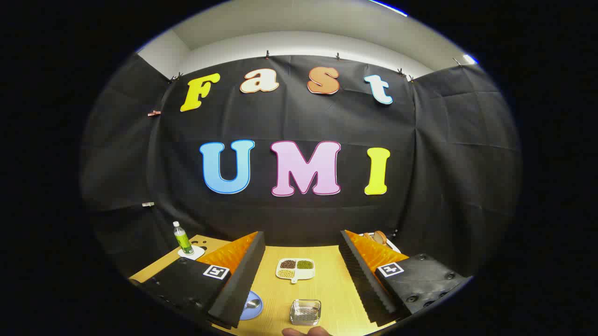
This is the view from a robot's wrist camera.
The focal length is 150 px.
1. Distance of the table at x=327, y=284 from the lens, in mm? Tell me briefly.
The table at x=327, y=284 appears at a camera distance of 417 mm.
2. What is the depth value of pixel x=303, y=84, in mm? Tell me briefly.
Seen from the camera, pixel x=303, y=84 lies at a depth of 772 mm.
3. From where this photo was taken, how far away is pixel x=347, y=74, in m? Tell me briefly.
Measured from the camera, pixel x=347, y=74 is 0.794 m away.
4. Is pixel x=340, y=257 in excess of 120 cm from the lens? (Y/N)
N
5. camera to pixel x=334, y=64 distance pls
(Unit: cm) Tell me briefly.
The range from the camera to pixel x=334, y=64 is 78.4 cm.
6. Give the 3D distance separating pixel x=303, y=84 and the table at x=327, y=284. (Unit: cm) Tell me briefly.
Taking depth into account, pixel x=303, y=84 and the table at x=327, y=284 are 114.4 cm apart.
